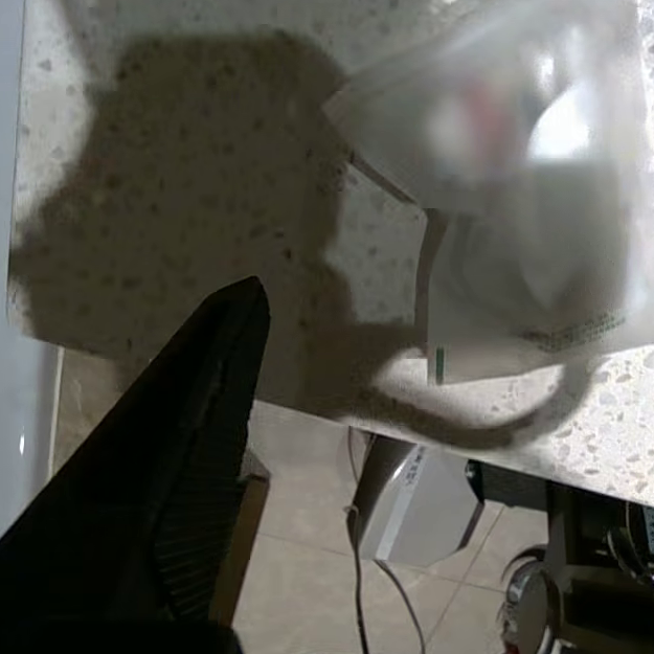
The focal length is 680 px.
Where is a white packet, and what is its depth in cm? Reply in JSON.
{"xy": [494, 120], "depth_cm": 13.9}
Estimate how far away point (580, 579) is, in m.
0.738
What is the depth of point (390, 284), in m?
0.173
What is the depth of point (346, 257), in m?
0.170
